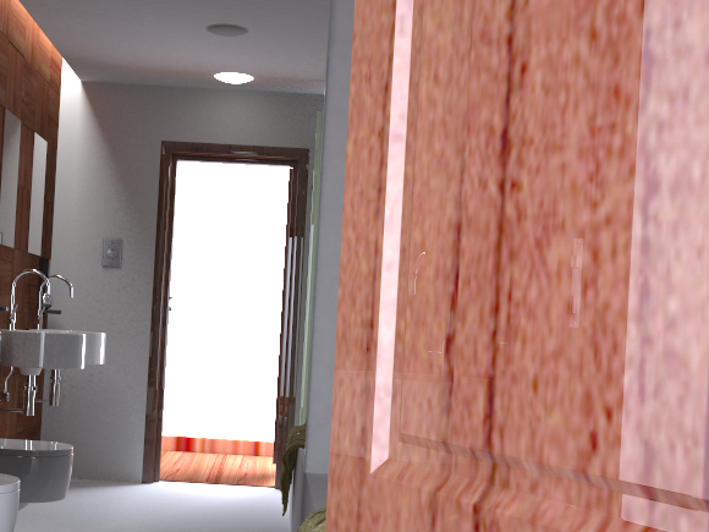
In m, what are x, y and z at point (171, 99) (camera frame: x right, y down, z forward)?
(-0.64, -0.59, 3.80)

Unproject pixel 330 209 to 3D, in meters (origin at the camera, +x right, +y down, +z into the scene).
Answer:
(-0.09, -0.20, 3.85)

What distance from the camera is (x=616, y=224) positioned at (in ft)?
2.59

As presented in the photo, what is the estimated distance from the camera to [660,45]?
2.52ft

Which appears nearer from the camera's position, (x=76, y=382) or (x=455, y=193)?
(x=455, y=193)

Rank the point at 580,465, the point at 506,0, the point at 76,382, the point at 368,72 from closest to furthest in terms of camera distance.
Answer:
the point at 580,465, the point at 506,0, the point at 368,72, the point at 76,382

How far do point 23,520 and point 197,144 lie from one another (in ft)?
4.77

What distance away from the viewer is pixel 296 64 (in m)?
3.85

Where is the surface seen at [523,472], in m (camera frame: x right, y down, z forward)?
(0.13, 0.16, 0.86)

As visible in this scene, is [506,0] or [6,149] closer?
[506,0]

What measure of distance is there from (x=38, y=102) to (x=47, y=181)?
283 millimetres

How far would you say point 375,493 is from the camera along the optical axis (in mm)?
1032

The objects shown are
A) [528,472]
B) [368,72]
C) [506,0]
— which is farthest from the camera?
[368,72]

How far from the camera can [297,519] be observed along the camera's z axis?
3761 mm

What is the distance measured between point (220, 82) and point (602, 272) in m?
3.16

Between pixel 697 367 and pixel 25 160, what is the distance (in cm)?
336

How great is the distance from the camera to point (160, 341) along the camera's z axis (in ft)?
12.3

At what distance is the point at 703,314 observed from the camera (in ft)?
2.34

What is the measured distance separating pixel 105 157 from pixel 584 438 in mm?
3196

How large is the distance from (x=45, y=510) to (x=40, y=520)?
0.13 ft

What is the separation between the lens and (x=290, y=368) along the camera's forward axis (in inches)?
149

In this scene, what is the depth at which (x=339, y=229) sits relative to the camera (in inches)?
152

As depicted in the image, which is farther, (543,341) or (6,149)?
(6,149)
